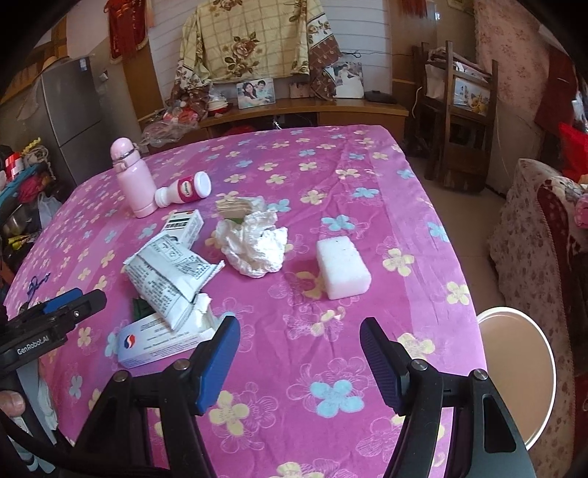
The image puts the surface at (398,381) at a depth of seven centimetres.
The image puts the surface at (341,172) at a depth of thirty-nine centimetres.
The image puts the surface at (449,185) at a depth of one hundred eight centimetres.
